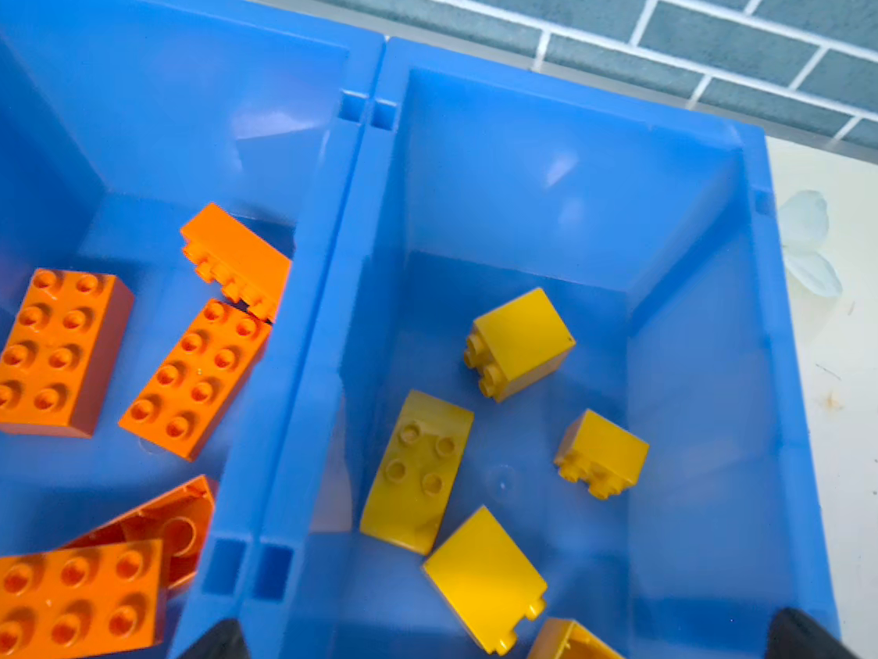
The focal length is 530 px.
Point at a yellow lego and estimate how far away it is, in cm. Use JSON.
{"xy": [491, 585], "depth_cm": 20.3}
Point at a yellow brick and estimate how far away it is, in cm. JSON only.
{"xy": [423, 456], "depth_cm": 23.1}
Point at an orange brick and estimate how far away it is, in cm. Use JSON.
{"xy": [54, 370], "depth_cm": 21.0}
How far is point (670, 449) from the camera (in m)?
0.229
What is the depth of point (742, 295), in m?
0.195
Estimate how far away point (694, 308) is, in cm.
22.6
